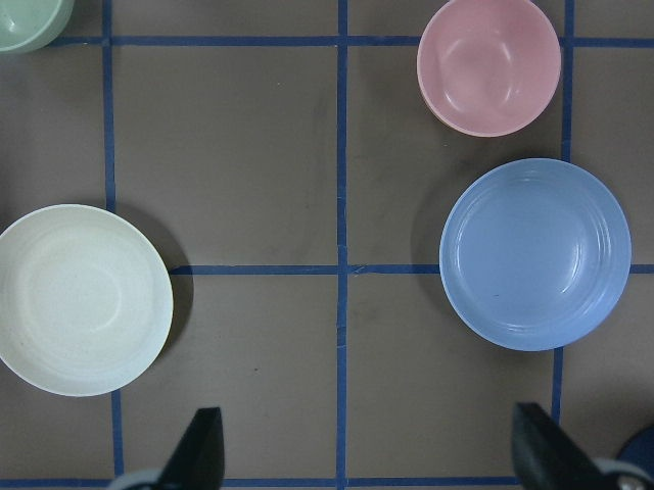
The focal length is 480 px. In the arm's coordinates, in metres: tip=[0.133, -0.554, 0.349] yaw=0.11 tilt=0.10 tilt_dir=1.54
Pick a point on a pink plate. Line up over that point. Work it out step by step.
Pink plate: pixel (488, 53)
Spot straight below the gripper: (337, 294)
Gap right in the image ≈ 0.162 m
Gap up in the image ≈ 0.247 m
Image right, in the arm's axes = (cos(yaw), sin(yaw)) = (cos(0.11), sin(0.11)) = (0.994, 0.110)
Image up, in the arm's axes = (-sin(yaw), cos(yaw)) = (-0.110, 0.994)
Move = gap right * image right + gap up * image up = 0.162 * (0.994, 0.110) + 0.247 * (-0.110, 0.994) = (0.134, 0.263) m
Goal = tip + move = (0.133, -0.554) + (0.134, 0.263) = (0.267, -0.291) m
Distance to move = sqrt(0.134^2 + 0.263^2) = 0.295 m
Lined up already (within 0.02 m)? 0.295 >= 0.02, so no
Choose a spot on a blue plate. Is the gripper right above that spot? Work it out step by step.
Blue plate: pixel (536, 240)
Spot straight below the gripper: (337, 294)
Gap right in the image ≈ 0.215 m
Gap up in the image ≈ 0.053 m
Image right, in the arm's axes = (cos(yaw), sin(yaw)) = (cos(0.11), sin(0.11)) = (0.994, 0.110)
Image up, in the arm's axes = (-sin(yaw), cos(yaw)) = (-0.110, 0.994)
Move = gap right * image right + gap up * image up = 0.215 * (0.994, 0.110) + 0.053 * (-0.110, 0.994) = (0.208, 0.076) m
Goal = tip + move = (0.133, -0.554) + (0.208, 0.076) = (0.341, -0.478) m
Distance to move = sqrt(0.208^2 + 0.076^2) = 0.221 m
Lined up (within 0.02 m)? 0.221 >= 0.02, so no
